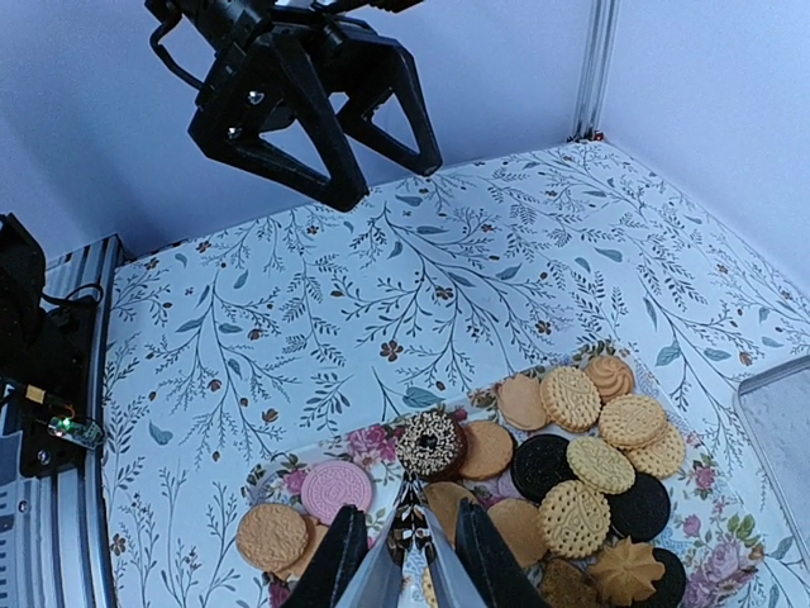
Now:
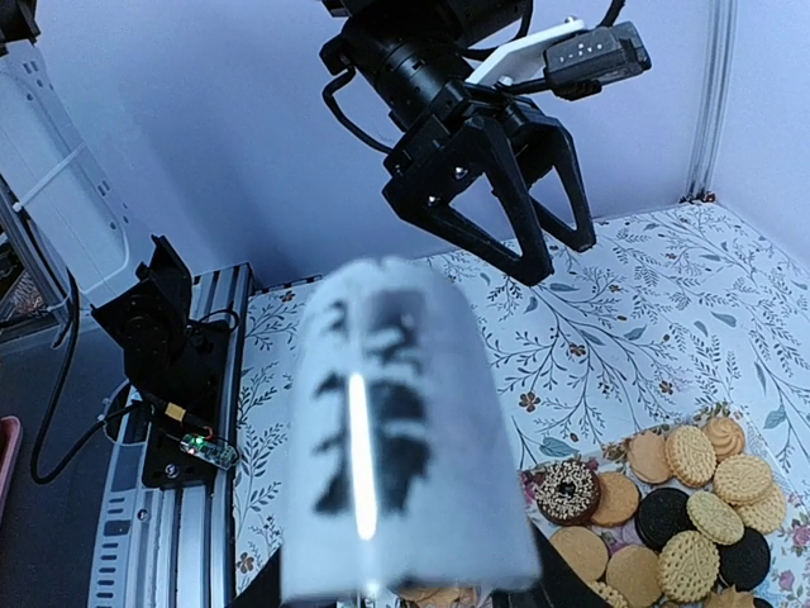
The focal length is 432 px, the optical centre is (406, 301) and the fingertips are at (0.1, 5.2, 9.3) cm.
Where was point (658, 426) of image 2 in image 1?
[532, 368]
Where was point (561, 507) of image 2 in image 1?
[422, 462]
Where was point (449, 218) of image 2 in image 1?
[256, 149]
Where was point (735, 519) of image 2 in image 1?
[625, 465]
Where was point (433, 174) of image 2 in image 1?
[228, 102]
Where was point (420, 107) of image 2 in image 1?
[228, 38]
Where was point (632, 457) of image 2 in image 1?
[501, 404]
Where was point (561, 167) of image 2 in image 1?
[398, 88]
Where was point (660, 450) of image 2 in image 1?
[533, 394]
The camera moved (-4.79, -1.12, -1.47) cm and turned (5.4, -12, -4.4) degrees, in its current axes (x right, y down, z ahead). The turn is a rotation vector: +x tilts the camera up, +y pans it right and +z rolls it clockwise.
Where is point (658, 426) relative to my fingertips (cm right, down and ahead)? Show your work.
Match in image 1: (532, 368)
Lens distortion: too large to triangulate
Depth by eye ≈ 27.9 cm
Right of the camera ≈ 19.1 cm
Down from the camera ≈ 9.4 cm
From the fingertips = (right, down, depth) - fingertips = (19.1, 9.4, 27.9) - (0.1, 5.2, 9.3) = (19.0, 4.2, 18.6) cm
Between the fingers? no
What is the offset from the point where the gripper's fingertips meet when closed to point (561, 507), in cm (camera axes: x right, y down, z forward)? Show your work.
Match in image 1: (422, 462)
Lens distortion: too large to triangulate
Depth by eye ≈ 24.2 cm
Right of the camera ≈ 9.9 cm
Down from the camera ≈ 13.1 cm
From the fingertips = (right, down, depth) - fingertips = (9.9, 13.1, 24.2) - (0.1, 5.2, 9.3) = (9.8, 7.9, 14.9) cm
Between the fingers? no
